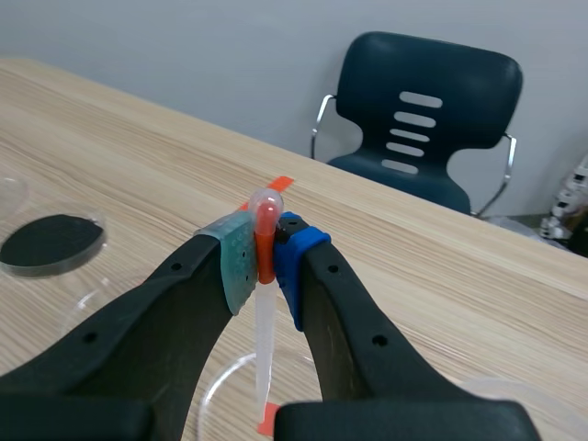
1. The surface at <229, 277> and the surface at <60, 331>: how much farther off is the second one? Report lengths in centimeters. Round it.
Just about 15 cm.
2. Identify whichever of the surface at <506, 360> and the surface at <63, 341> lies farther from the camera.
Probably the surface at <506, 360>.
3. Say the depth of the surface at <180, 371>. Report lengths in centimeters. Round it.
Close to 8 cm.
